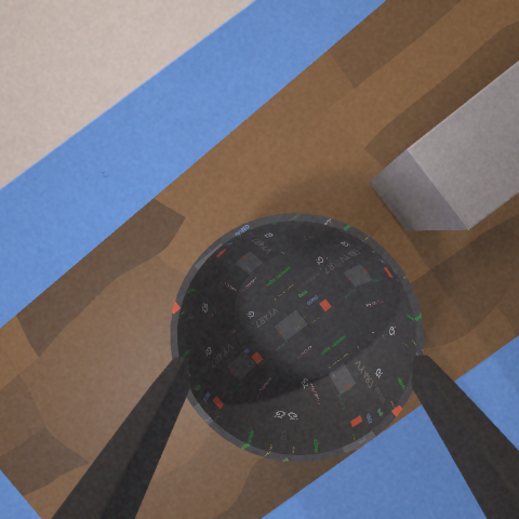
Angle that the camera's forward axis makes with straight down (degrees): 9
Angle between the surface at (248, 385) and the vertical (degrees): 33
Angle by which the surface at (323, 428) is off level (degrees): 78
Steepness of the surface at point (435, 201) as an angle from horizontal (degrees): 90
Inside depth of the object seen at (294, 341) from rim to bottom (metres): 0.046
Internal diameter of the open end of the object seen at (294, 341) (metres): 0.114
